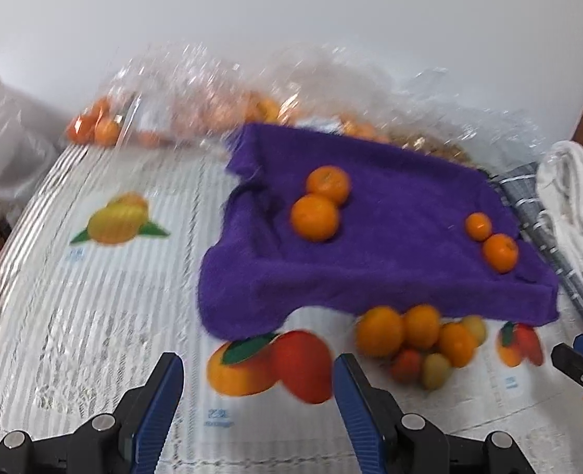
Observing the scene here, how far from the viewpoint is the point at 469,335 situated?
20.7 centimetres

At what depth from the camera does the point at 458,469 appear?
58 millimetres

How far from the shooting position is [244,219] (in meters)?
0.227

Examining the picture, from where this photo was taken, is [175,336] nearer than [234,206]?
Yes

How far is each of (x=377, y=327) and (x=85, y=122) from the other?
379 mm

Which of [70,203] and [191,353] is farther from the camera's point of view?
[70,203]

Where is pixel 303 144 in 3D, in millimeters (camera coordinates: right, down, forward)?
(15, -104, 350)

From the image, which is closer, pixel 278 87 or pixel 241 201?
pixel 241 201

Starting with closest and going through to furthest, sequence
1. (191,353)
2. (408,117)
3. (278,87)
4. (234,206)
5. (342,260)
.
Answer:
(191,353) < (234,206) < (342,260) < (278,87) < (408,117)

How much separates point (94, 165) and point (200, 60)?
0.171 m

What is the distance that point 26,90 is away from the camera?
0.356 meters

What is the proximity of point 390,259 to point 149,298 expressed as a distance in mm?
201

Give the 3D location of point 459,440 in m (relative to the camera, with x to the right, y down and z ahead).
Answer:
(0.049, 0.054, 0.067)

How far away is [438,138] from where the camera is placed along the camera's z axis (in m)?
0.416

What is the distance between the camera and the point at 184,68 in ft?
1.058

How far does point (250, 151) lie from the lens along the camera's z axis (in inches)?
11.63

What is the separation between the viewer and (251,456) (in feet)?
0.481

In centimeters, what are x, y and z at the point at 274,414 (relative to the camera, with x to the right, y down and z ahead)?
(-0.9, 10.4, 16.8)

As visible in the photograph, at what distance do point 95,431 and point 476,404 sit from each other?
0.250 m

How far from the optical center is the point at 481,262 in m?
0.303

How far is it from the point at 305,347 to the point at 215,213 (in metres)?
0.141

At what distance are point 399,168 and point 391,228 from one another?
0.115m

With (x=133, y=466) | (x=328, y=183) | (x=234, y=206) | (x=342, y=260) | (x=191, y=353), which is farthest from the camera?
(x=328, y=183)
